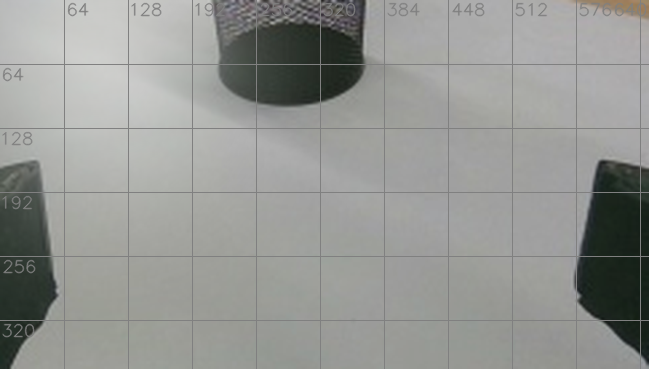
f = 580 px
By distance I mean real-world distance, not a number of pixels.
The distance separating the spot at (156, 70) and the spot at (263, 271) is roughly 16.6 centimetres.
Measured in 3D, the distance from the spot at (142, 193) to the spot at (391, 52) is 17.3 centimetres.
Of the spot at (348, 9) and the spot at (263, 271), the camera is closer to the spot at (263, 271).
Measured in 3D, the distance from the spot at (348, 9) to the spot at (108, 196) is 14.6 centimetres.
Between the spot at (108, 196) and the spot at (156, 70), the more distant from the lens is the spot at (156, 70).
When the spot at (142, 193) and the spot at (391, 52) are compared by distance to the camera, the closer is the spot at (142, 193).
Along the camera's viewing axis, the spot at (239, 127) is 28.7 centimetres out.
